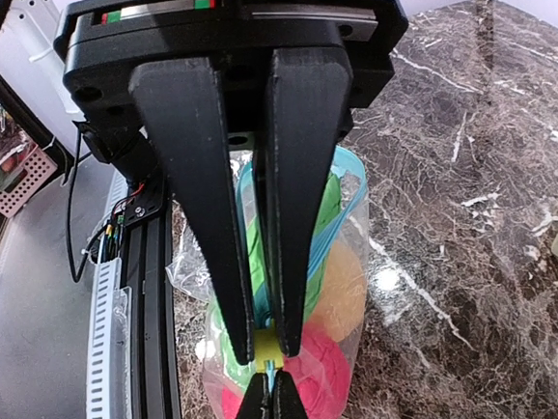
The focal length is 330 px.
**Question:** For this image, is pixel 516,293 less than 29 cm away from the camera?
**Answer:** yes

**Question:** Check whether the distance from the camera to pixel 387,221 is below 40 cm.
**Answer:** yes

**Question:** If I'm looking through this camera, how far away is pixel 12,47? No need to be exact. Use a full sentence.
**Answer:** The depth of pixel 12,47 is 44 cm.

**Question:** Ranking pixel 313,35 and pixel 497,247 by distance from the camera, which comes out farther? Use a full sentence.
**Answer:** From the camera's viewpoint, the farther of pixel 313,35 and pixel 497,247 is pixel 497,247.

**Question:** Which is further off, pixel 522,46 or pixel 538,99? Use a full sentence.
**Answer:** As for pixel 522,46 and pixel 538,99, the farther away is pixel 522,46.

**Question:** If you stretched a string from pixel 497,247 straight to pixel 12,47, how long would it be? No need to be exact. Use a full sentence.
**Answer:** In the real scene, pixel 497,247 and pixel 12,47 are separated by 80 cm, point to point.

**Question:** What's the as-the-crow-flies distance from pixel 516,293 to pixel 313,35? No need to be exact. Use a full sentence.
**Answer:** distance from pixel 516,293 to pixel 313,35 is roughly 25 cm

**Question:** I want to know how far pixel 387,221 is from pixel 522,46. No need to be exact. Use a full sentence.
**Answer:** The straight-line distance between pixel 387,221 and pixel 522,46 is 39 cm.

